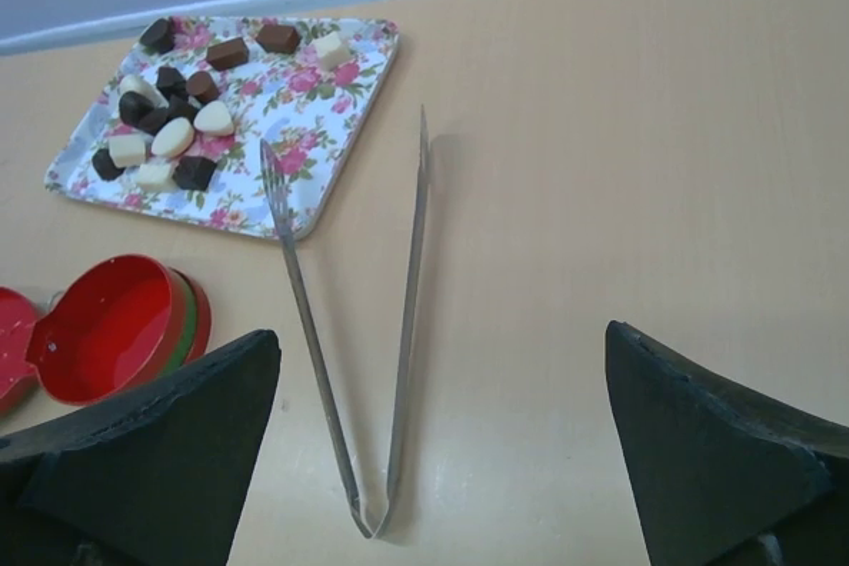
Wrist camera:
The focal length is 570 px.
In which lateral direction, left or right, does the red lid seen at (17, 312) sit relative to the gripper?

left

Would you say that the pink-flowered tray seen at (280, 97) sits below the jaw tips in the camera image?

no

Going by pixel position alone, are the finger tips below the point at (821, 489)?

no

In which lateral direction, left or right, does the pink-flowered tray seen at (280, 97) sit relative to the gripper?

left

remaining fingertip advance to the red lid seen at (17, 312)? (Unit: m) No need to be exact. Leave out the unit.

0.17

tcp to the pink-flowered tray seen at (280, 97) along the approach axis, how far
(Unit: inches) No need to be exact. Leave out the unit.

13

